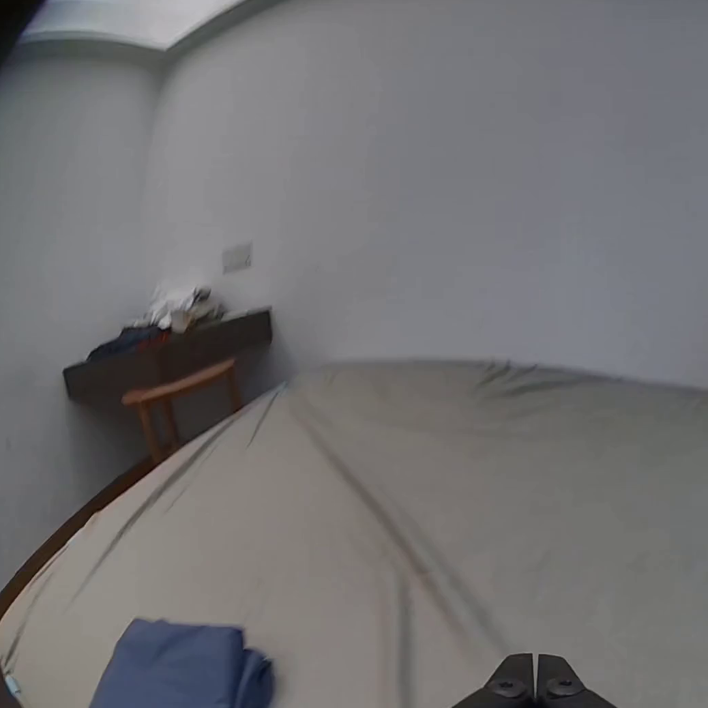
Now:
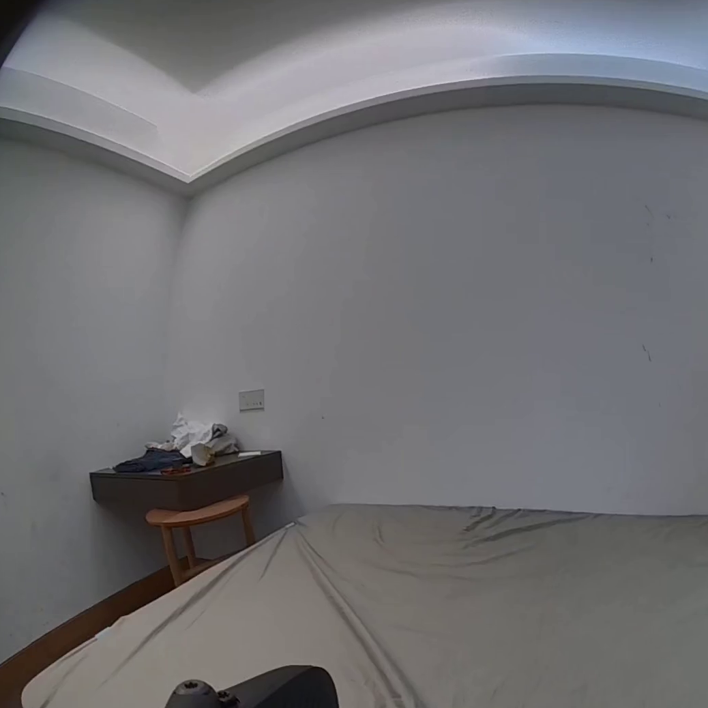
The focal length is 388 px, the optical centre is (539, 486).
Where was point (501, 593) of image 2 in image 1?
[529, 451]
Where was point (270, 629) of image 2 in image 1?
[262, 501]
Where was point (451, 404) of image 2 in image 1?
[466, 249]
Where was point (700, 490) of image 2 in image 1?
out of view
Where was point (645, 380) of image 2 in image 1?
[684, 243]
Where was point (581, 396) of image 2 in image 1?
[613, 251]
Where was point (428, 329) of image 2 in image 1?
[443, 169]
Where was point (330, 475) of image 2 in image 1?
[325, 331]
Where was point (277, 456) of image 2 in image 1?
[266, 315]
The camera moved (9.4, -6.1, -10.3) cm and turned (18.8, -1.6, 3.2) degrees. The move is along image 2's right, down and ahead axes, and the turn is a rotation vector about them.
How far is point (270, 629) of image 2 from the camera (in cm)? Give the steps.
Match in image 1: (262, 501)
Lens distortion: too large to triangulate
Depth by eye ≈ 64.5 cm
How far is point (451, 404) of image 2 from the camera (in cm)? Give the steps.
Match in image 1: (466, 249)
Lens distortion: too large to triangulate
Depth by eye ≈ 149.5 cm
